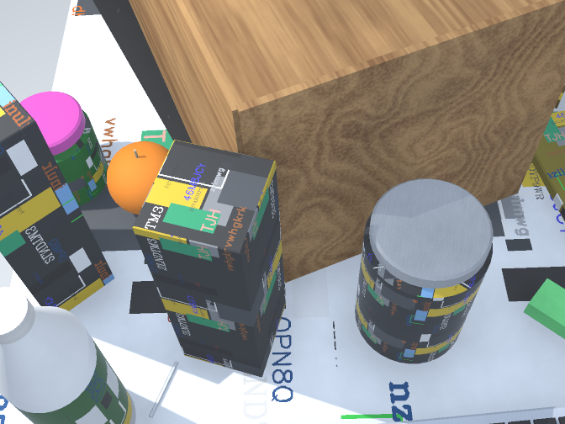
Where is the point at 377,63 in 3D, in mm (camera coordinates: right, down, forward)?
(59, -92, 435)

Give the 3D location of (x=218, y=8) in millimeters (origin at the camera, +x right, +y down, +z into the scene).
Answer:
(-44, -137, 470)

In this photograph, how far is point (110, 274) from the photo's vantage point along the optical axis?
621mm

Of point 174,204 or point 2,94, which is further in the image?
point 2,94

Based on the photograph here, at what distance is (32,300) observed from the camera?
0.621m

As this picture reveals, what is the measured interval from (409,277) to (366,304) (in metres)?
0.082

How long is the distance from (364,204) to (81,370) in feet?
0.844

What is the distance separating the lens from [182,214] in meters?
0.419

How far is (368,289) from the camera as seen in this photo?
0.515 meters

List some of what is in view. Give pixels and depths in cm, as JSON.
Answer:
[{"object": "bottle", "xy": [49, 363], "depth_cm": 41.4}, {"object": "jar", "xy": [421, 268], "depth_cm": 46.0}]

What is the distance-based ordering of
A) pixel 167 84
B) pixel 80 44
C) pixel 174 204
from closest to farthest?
pixel 174 204 → pixel 167 84 → pixel 80 44

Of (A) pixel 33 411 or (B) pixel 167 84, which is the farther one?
(B) pixel 167 84

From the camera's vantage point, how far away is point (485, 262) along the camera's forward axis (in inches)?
18.91

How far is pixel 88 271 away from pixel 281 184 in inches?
8.08

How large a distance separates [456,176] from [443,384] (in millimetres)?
171

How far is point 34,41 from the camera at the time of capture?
2.111m

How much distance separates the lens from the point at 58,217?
523mm

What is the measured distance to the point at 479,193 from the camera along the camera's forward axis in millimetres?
635
